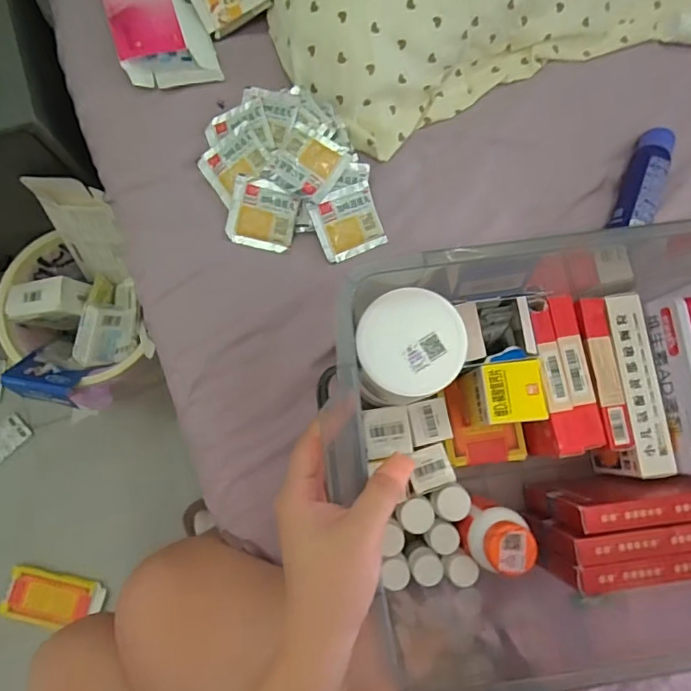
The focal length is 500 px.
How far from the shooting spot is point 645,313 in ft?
1.481

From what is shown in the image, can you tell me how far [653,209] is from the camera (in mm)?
511

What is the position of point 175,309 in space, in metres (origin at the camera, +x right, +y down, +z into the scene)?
(-0.166, -0.035, 0.493)

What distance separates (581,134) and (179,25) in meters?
0.451

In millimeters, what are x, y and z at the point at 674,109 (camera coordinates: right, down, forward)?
(373, -268, 572)

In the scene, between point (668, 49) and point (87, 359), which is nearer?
point (668, 49)

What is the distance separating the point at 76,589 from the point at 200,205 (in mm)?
692

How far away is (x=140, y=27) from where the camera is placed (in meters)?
0.517

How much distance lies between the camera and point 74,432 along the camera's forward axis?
2.839 ft

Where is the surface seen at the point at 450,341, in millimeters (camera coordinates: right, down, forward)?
(73, -3, 349)

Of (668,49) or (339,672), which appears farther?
(668,49)

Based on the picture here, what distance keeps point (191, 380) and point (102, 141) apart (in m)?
0.268

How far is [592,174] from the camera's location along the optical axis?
553 mm

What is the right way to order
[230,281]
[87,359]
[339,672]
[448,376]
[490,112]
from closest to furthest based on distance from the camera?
[339,672] < [448,376] < [230,281] < [490,112] < [87,359]

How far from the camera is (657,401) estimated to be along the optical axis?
436 mm

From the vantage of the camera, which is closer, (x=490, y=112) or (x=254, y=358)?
(x=254, y=358)

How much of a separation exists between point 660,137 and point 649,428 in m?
0.318

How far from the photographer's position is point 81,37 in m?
0.521

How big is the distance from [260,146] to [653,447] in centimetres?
45.8

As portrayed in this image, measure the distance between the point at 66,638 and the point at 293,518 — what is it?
1.020ft

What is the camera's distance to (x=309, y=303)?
19.76 inches

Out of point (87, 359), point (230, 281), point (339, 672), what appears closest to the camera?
point (339, 672)

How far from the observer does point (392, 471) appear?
0.300 m
